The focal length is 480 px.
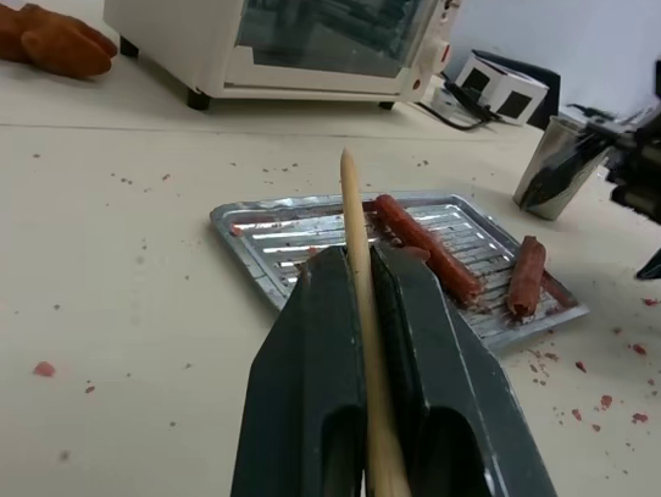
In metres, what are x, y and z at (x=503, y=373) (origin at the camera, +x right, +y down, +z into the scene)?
(0.024, 0.017, 0.067)

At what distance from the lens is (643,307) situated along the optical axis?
367mm

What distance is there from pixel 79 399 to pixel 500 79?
73.0 centimetres

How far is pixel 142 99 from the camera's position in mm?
381

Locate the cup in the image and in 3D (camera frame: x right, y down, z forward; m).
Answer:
[555,141], at (0.204, -0.098, 0.437)

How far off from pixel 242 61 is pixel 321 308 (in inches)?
13.60

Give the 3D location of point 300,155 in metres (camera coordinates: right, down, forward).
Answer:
(-0.025, -0.076, 0.390)

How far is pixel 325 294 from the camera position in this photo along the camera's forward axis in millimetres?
75

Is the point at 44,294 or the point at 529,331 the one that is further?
the point at 529,331

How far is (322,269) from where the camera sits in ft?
0.266

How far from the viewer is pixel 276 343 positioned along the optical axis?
7.0 centimetres

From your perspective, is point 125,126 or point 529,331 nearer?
point 529,331

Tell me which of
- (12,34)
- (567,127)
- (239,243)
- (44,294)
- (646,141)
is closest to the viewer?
(44,294)

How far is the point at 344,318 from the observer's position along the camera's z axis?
0.071 m

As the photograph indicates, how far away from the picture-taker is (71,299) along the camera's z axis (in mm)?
192

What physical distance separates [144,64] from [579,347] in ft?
1.434

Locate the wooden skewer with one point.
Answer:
(361,304)

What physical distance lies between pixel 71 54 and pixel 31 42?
0.027 meters

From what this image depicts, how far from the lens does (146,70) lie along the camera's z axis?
44.3 centimetres
